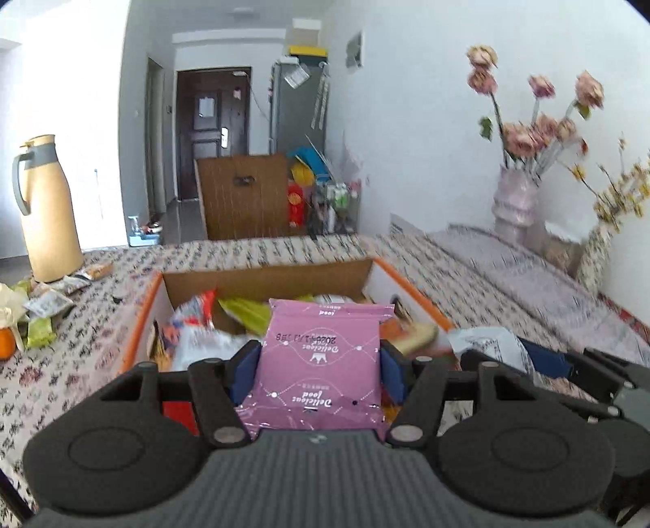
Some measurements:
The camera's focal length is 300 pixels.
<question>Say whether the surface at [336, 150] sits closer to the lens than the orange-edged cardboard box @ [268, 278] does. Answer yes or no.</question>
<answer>No</answer>
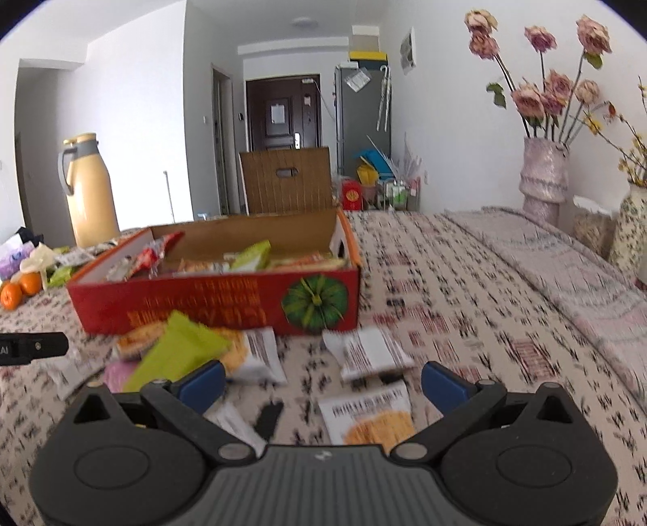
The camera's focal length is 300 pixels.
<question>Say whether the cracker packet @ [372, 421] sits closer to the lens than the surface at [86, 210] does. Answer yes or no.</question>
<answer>Yes</answer>
